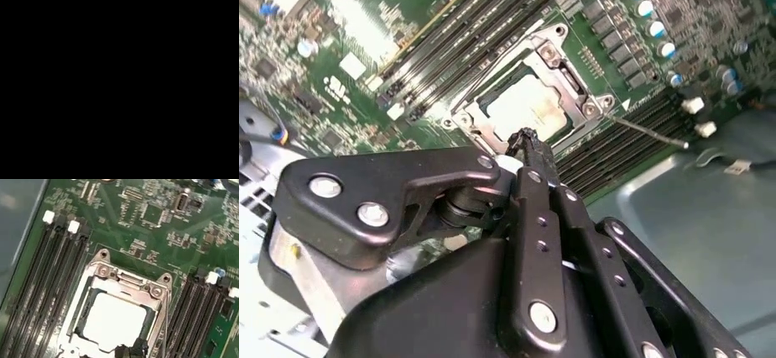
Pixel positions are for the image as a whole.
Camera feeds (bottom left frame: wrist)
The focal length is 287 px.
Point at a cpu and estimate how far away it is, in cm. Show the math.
Position in the image: (111, 320)
Edges: (88, 316), (138, 335)
Apparent size = √((138 - 88)² + (335 - 316)²) = 53 px
True size ≈ 4.4 cm
Distance from the camera = focal length · true size / apparent size = 287 · 4.4 / 53 = 23.8 cm
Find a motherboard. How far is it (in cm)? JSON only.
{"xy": [171, 233], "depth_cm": 23.9}
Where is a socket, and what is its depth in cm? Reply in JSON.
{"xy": [120, 278], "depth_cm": 23.2}
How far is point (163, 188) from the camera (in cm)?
23.9
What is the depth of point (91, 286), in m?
0.231
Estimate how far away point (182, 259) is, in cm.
24.0
